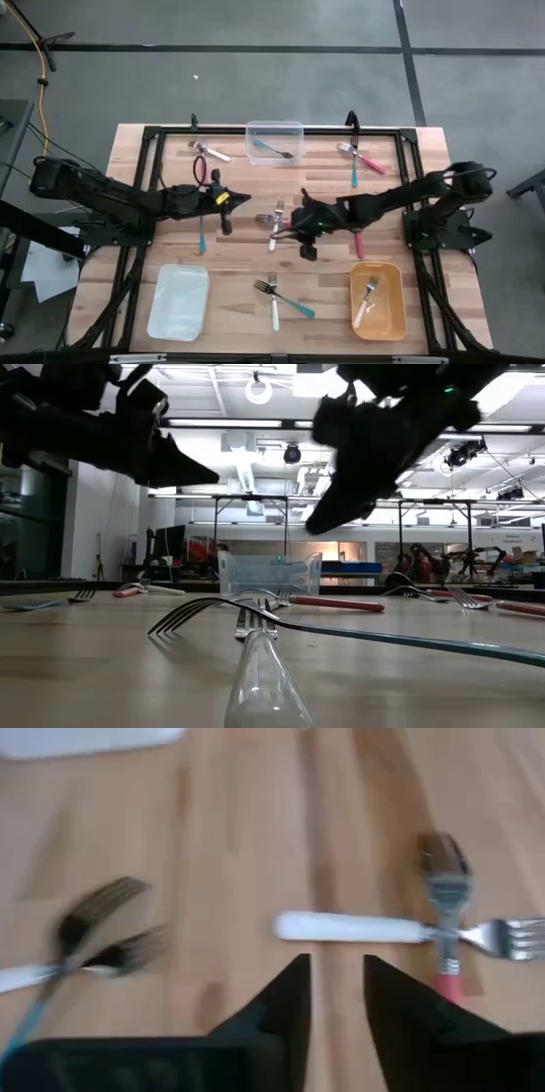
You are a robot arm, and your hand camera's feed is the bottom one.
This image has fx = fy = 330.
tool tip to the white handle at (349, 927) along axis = 8 centimeters.
